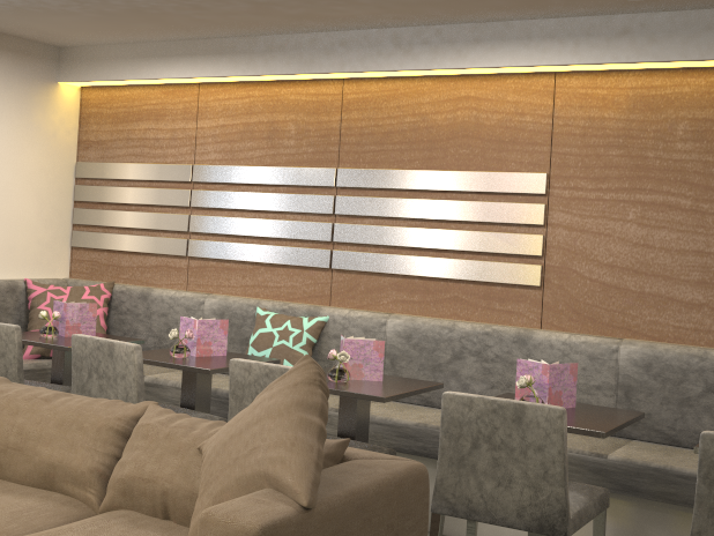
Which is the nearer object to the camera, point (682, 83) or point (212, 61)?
point (682, 83)

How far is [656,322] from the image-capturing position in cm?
434

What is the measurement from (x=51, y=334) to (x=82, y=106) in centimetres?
181

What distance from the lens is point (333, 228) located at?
5081mm

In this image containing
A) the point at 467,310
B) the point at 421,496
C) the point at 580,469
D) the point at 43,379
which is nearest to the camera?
the point at 421,496

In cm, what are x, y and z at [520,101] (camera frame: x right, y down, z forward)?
(73, -75, 462)

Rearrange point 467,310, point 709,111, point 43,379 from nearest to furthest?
point 709,111 < point 467,310 < point 43,379

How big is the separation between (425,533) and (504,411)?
0.47m

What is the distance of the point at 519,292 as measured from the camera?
182 inches

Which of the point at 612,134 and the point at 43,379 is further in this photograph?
the point at 43,379

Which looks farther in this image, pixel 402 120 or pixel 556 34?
pixel 402 120

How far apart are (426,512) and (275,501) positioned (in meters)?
0.65

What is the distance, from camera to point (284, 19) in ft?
15.1

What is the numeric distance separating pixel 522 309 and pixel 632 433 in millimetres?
724

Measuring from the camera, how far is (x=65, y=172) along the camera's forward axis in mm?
5849

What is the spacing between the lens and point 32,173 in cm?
563

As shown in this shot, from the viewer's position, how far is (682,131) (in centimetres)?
429

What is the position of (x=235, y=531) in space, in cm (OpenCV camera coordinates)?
(-25, 55, 214)

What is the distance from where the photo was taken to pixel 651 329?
172 inches

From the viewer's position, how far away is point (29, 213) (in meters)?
5.63

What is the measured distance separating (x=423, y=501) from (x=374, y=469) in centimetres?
20

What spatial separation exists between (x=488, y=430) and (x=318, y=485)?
90cm

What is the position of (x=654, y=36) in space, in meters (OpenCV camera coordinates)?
(1.19, -0.93, 4.15)
